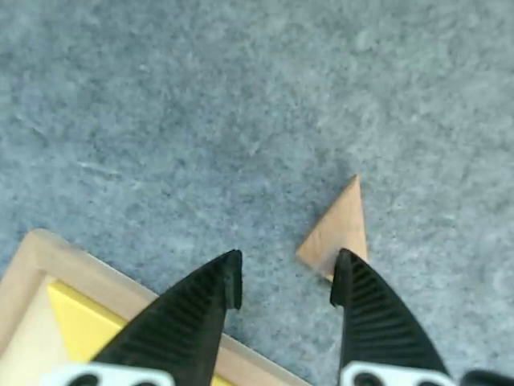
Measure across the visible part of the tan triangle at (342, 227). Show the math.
Actual span: about 1.9 cm
Edges: (324, 213), (366, 246)
Span in the image = sqrt((366 - 324)^2 + (246 - 213)^2) = 53 px
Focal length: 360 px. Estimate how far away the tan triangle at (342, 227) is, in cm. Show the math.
Distance = focal length * actual span / span in the image = 360 * 1.9 / 53 = 12.9 cm
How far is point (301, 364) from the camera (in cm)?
13.7
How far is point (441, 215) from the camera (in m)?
0.128
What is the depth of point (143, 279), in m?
0.136
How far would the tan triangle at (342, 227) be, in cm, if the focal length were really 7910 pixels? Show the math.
Distance = focal length * actual span / span in the image = 7910 * 1.9 / 53 = 283.6 cm
